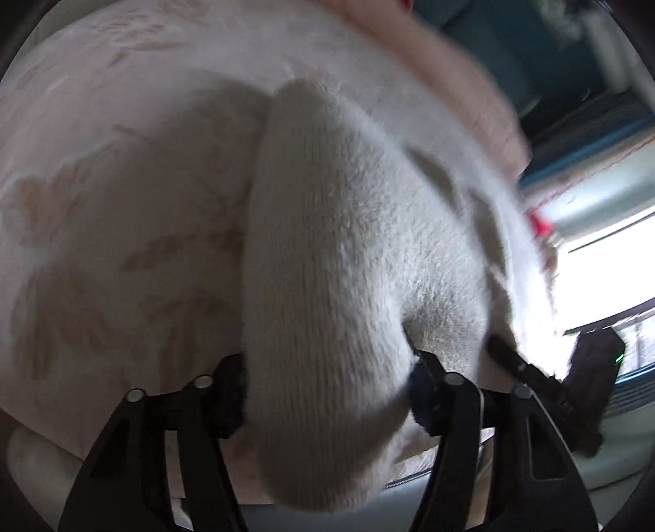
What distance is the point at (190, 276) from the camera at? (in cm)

roughly 12.0 cm

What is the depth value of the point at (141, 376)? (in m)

roughly 0.090 m

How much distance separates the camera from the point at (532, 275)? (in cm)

roughly 76.1 cm

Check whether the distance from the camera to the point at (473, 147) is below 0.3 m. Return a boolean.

false

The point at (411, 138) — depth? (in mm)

roughly 361 mm

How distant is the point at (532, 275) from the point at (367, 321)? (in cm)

roughly 105.5 cm

